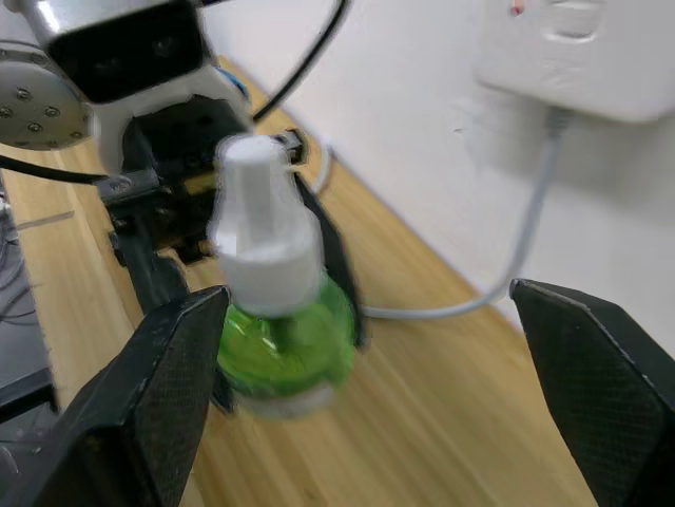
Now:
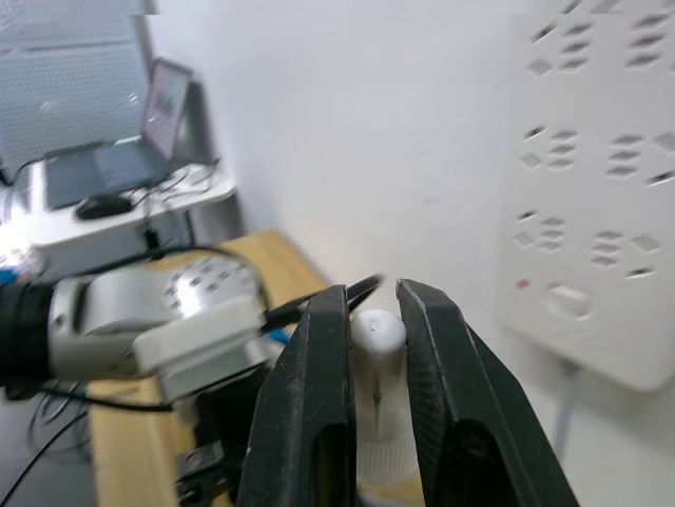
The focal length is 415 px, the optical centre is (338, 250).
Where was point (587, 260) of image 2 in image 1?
out of view
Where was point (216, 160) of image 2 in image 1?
out of view
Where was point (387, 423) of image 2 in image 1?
moved
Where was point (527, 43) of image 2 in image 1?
out of view
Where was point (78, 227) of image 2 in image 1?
out of view
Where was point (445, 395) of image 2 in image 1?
on the gripper
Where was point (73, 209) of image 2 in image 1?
out of view
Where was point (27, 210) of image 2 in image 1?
out of view
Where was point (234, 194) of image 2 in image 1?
hidden
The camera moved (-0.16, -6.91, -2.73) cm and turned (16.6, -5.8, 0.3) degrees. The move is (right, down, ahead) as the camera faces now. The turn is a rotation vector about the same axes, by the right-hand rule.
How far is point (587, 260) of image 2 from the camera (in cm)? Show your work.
Match in image 1: out of view, so can't triangulate
Depth by eye ≈ 18.7 cm
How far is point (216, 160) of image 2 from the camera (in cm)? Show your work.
Match in image 1: out of view, so can't triangulate
Depth by eye ≈ 87.6 cm
